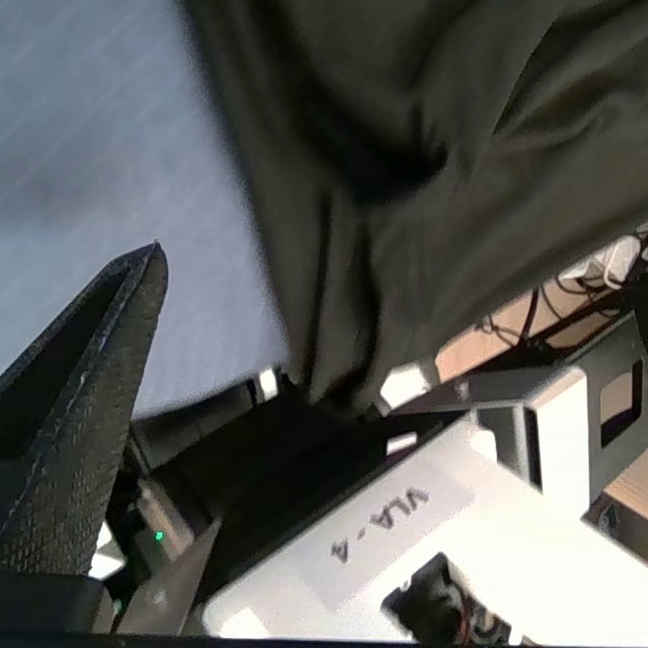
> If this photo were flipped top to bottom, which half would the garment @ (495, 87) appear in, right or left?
Right.
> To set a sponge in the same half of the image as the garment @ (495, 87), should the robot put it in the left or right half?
Right.
